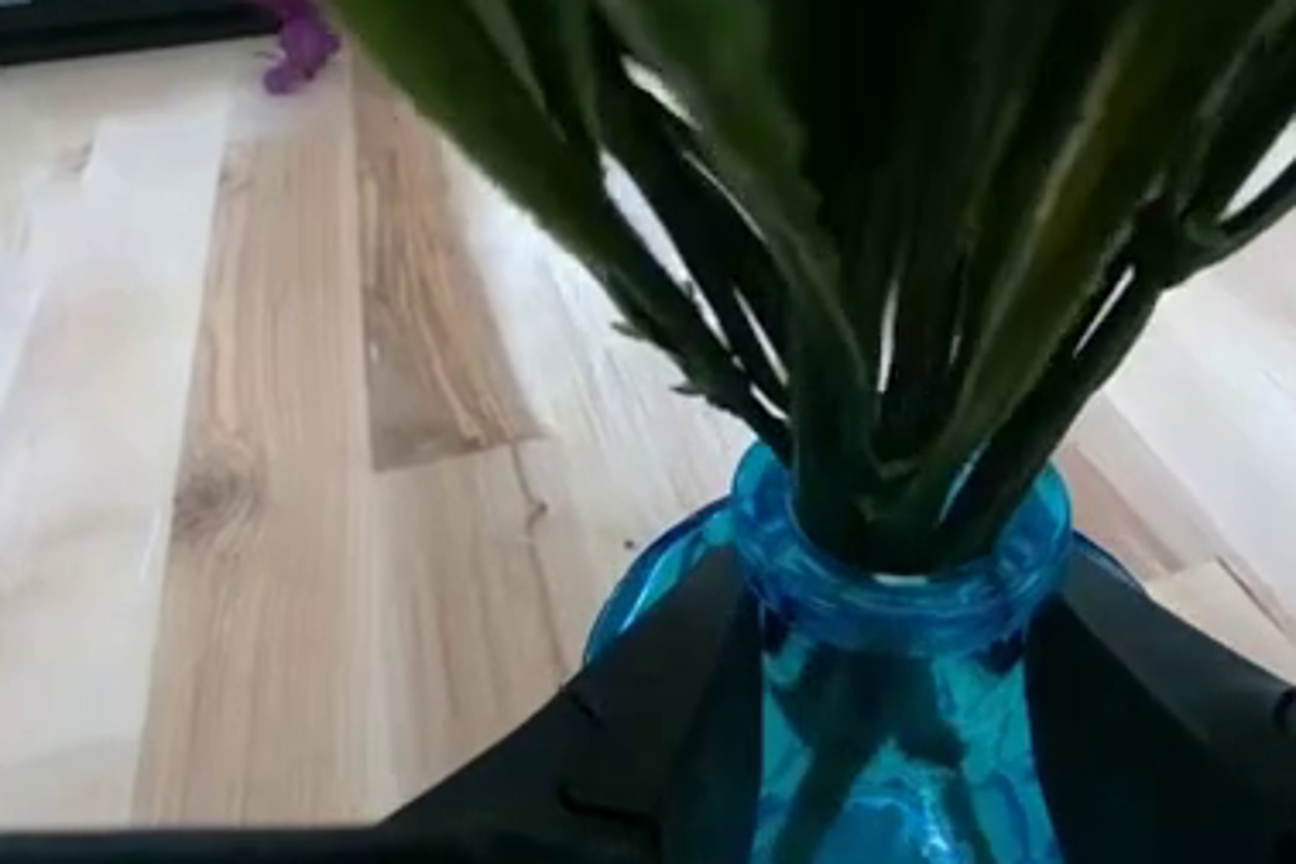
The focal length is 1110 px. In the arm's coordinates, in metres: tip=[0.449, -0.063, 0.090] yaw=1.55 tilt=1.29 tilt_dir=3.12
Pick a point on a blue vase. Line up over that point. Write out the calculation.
Blue vase: pixel (882, 714)
Spot straight below the gripper: below the picture
Gap right in the picture ≈ -0.002 m
Gap up in the picture ≈ -0.014 m, after correcting for the viewing angle (in raw pixels, the point is above the landing spot)
Picture right, in the arm's axes = (cos(yaw), sin(yaw)) = (cos(1.55), sin(1.55)) = (0.021, 1.000)
Picture up, in the arm's axes = (-sin(yaw), cos(yaw)) = (-1.000, 0.021)
Move = gap right · picture right + gap up · picture up = -0.002 · (0.021, 1.000) + (-0.014) · (-1.000, 0.021) = (0.014, -0.002) m
Target = tip + move = (0.449, -0.063) + (0.014, -0.002) = (0.463, -0.065) m
Distance to move = √(0.014² + (-0.002)²) = 0.014 m
Lined up already (within 0.02 m)? 0.014 < 0.02, so yes
